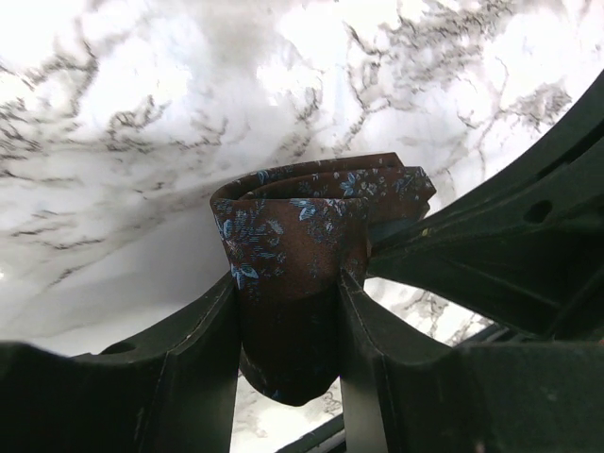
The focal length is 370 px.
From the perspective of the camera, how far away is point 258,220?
11.1cm

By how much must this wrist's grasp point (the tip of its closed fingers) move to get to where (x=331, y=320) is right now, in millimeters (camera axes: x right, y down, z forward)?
(16, 12, -24)

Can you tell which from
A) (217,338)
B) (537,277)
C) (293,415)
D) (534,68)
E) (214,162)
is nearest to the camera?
(217,338)

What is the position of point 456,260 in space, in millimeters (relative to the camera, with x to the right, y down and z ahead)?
(63, 13, 154)

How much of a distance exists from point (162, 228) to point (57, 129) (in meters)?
0.054

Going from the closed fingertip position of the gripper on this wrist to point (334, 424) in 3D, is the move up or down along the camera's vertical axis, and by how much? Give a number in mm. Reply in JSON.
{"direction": "down", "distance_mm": 118}

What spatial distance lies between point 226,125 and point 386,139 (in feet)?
0.345

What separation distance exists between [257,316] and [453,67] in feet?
0.739

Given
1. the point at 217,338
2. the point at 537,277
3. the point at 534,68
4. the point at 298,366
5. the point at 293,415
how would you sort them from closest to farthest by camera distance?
the point at 217,338
the point at 298,366
the point at 537,277
the point at 293,415
the point at 534,68

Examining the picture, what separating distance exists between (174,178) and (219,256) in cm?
4.3

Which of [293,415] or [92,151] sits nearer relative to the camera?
[92,151]

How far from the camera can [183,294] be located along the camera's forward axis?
6.91 inches

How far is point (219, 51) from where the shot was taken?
0.532 ft

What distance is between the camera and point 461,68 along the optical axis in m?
0.257

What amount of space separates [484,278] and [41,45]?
0.190 metres

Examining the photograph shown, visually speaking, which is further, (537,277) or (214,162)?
(214,162)

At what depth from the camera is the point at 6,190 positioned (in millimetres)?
130

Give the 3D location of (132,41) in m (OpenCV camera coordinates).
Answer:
(-0.067, -0.074, 0.143)

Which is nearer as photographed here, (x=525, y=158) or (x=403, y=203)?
(x=525, y=158)

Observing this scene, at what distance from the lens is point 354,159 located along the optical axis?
210 millimetres

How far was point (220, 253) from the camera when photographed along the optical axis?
182 millimetres

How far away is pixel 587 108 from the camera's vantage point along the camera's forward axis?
118mm

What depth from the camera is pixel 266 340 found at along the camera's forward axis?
0.396ft

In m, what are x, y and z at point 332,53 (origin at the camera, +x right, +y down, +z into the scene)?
(0.015, -0.094, 0.195)

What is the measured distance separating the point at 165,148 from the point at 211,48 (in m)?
0.048

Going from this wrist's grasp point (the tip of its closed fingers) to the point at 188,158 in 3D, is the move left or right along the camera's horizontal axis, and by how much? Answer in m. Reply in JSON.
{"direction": "left", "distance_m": 0.045}

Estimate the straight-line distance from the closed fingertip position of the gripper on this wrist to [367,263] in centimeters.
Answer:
3.8
